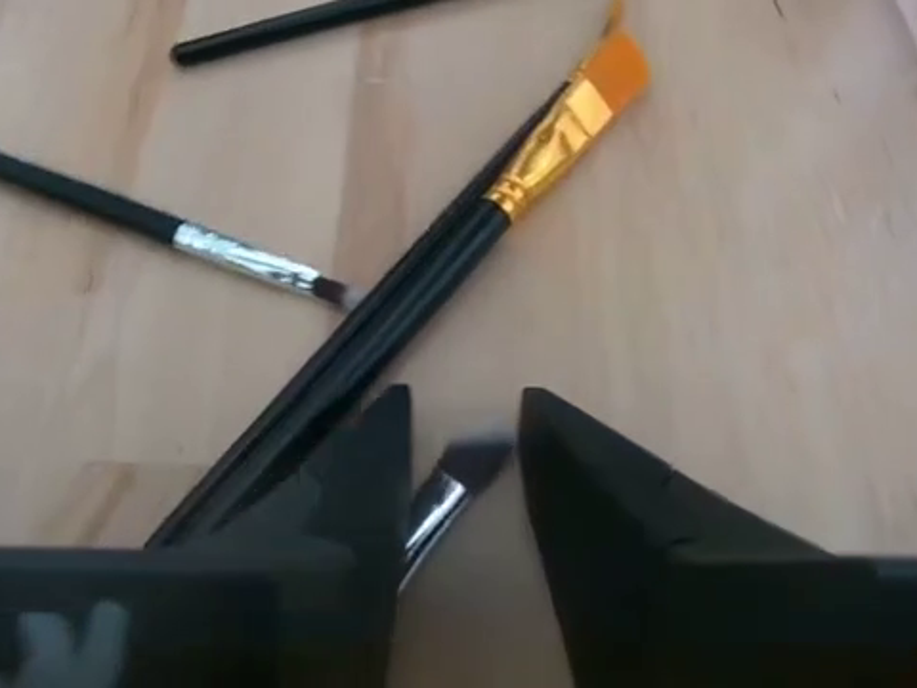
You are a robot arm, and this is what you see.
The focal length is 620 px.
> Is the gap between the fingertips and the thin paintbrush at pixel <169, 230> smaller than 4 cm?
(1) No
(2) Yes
1
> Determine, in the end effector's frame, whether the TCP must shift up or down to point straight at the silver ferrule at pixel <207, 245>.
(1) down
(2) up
2
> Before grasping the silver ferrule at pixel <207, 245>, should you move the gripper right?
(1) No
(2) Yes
1
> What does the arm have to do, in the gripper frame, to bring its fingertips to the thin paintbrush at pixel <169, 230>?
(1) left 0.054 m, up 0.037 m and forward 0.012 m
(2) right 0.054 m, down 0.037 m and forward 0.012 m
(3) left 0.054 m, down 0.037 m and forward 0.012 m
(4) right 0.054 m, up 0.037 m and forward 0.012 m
1
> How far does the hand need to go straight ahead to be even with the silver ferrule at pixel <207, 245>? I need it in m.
0.011 m
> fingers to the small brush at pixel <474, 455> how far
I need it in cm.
1.4 cm
